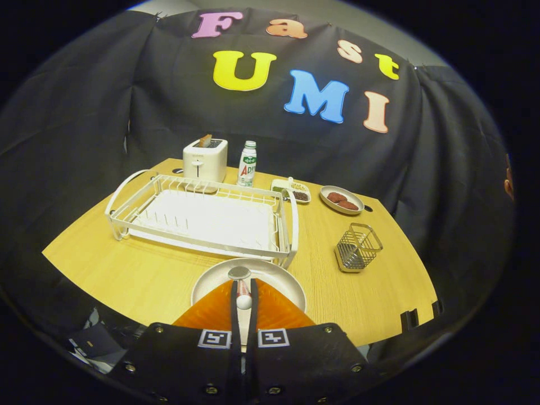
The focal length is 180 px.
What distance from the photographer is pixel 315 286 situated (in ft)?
1.043

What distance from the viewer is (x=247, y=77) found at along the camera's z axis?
0.696 meters

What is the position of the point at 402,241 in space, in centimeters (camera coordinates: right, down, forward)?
(47.8, 14.8, 51.7)

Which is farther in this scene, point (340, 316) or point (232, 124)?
point (232, 124)

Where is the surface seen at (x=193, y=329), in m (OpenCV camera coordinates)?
(-0.032, 0.066, 0.058)

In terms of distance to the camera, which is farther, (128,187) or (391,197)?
(391,197)

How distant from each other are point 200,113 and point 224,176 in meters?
0.459

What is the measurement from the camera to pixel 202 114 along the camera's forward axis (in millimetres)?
759

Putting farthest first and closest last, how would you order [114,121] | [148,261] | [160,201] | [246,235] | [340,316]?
[114,121] > [160,201] > [246,235] > [148,261] > [340,316]

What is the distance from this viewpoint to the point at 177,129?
2.548ft

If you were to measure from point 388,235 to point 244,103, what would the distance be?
34.51 inches

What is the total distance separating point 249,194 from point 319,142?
21.78 inches

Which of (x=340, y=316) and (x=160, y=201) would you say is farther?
(x=160, y=201)

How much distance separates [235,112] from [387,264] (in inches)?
36.02

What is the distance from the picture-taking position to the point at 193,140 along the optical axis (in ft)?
2.688

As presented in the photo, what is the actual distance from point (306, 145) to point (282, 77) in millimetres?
430

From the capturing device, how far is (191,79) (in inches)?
25.60

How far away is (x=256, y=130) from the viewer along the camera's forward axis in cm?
83.3

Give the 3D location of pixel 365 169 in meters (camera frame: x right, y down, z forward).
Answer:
(0.549, -0.221, 0.941)

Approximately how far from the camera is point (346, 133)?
86.6 centimetres

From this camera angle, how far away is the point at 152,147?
0.802m

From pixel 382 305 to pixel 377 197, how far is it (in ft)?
2.930

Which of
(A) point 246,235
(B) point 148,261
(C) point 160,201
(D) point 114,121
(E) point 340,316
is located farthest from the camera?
(D) point 114,121
